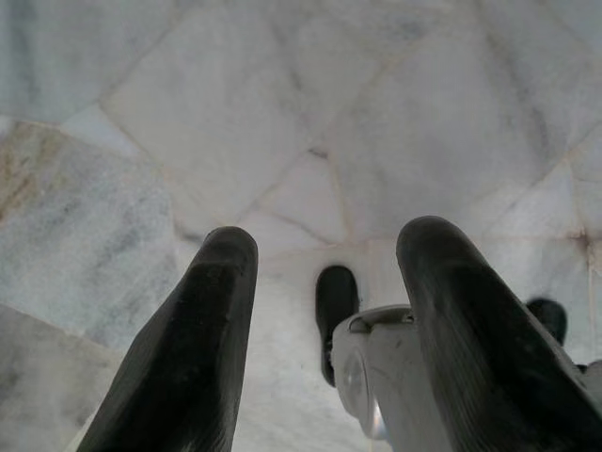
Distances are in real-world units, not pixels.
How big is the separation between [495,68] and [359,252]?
1.232 ft

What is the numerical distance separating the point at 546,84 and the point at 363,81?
0.977 feet

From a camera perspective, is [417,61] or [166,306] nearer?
[166,306]

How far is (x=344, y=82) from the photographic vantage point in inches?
24.71

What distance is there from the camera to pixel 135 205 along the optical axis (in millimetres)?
639

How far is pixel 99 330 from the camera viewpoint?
2.106ft

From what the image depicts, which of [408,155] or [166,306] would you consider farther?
[408,155]

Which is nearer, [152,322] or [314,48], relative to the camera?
[152,322]

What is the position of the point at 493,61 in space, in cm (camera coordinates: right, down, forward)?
(30.7, -27.3, 62.2)

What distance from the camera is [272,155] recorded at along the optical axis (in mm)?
631

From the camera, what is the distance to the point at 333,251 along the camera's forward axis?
0.629m

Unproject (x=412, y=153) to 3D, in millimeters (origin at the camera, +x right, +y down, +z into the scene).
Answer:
(175, -121, 626)

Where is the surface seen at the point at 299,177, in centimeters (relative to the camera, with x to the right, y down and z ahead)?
(-1.0, -8.3, 63.0)

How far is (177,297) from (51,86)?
2.455 ft

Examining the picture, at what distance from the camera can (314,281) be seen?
0.632m

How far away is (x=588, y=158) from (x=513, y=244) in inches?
7.31

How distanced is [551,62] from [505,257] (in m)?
0.327

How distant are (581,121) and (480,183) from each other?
193 millimetres

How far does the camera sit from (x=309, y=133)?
0.629 meters

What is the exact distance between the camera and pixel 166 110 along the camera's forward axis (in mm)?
636

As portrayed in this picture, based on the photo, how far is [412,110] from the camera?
625mm
